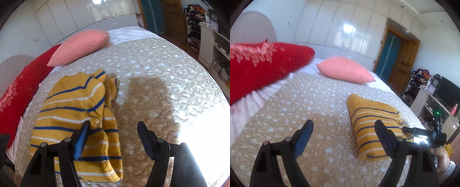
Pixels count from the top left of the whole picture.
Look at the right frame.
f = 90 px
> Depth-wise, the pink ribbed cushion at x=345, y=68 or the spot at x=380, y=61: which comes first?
the pink ribbed cushion at x=345, y=68
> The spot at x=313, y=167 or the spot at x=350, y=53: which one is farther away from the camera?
the spot at x=350, y=53
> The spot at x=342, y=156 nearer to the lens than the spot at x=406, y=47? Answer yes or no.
yes
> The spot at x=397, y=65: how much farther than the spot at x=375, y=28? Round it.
3 ft
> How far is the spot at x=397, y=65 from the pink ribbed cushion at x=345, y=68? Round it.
10 ft
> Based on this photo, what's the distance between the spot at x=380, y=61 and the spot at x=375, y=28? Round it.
5 ft
